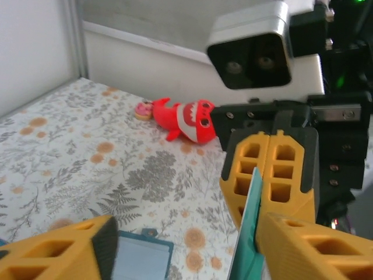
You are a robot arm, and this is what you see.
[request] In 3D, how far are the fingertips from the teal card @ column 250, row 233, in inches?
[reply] 1.4 in away.
